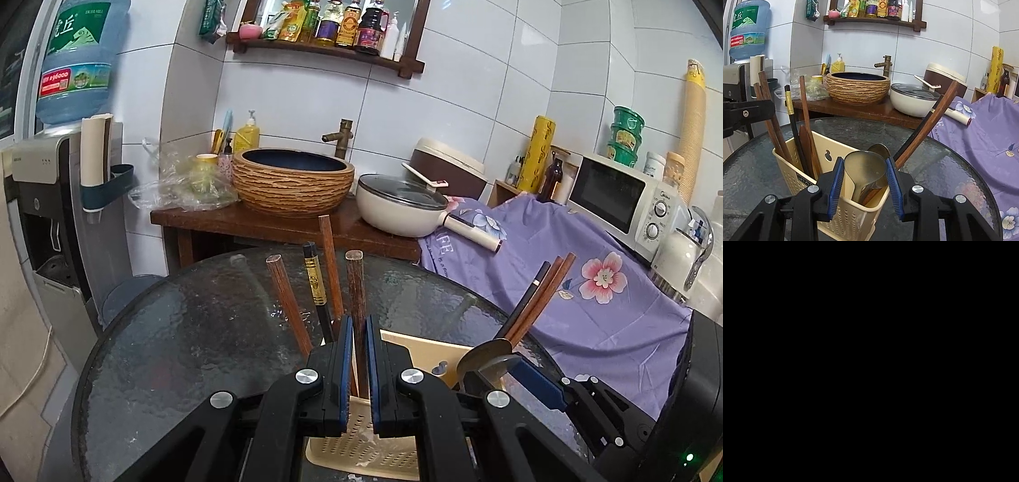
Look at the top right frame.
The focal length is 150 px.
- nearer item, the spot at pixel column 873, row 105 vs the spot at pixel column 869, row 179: the spot at pixel column 869, row 179
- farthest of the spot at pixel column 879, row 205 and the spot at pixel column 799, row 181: the spot at pixel column 799, row 181
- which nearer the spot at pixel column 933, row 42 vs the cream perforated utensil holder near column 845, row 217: the cream perforated utensil holder near column 845, row 217
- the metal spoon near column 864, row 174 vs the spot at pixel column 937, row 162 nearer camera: the metal spoon near column 864, row 174
